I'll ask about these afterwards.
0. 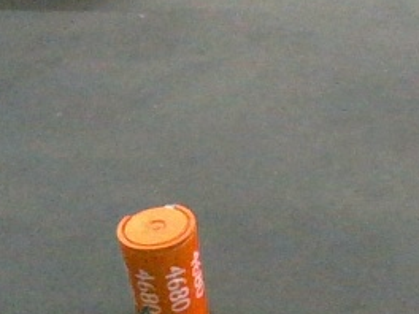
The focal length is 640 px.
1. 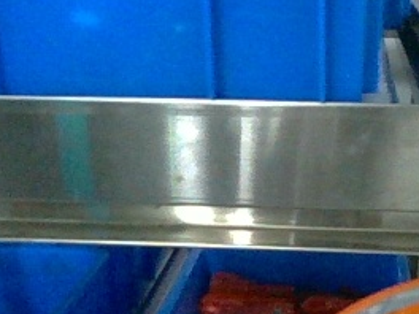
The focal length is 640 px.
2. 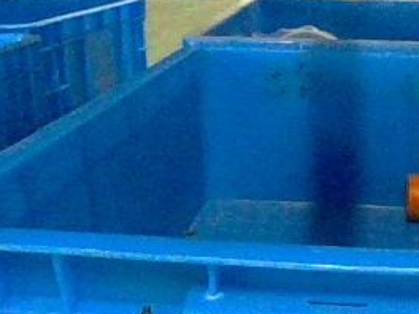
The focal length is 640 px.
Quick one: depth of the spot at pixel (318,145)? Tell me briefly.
611 mm.

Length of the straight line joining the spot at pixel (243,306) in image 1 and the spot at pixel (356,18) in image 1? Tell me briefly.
About 714 mm apart.

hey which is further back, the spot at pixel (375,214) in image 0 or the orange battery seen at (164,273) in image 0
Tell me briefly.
Looks like the spot at pixel (375,214) in image 0.

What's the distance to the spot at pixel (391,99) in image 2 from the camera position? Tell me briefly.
Depth: 583 mm.

